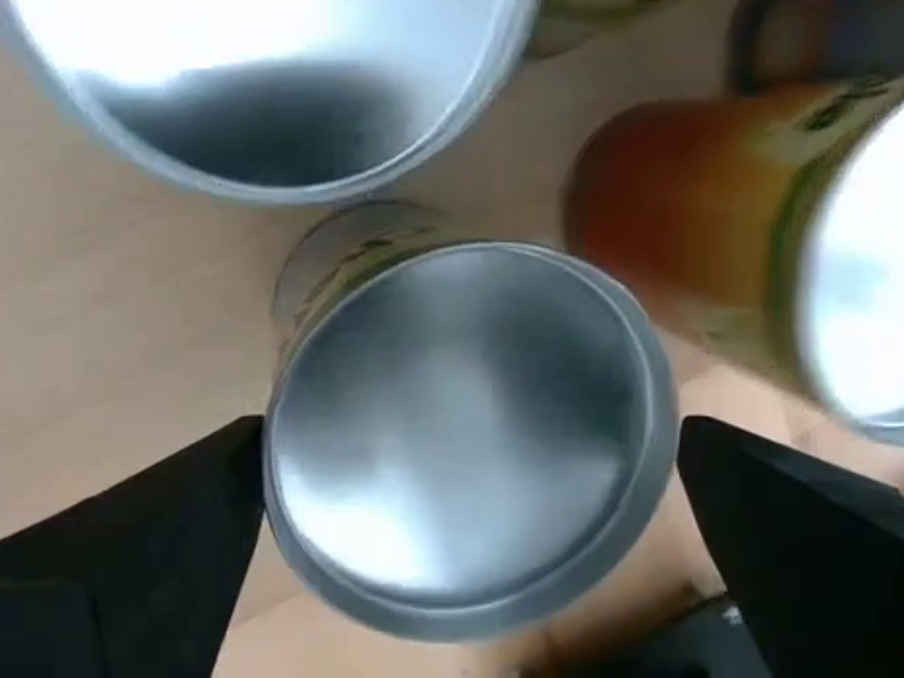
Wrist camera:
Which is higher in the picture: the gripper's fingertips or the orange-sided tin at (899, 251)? The orange-sided tin at (899, 251)
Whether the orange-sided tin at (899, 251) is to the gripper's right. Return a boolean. True
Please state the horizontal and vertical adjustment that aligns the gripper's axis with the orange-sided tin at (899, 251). Right: 7.0 cm and up: 3.1 cm
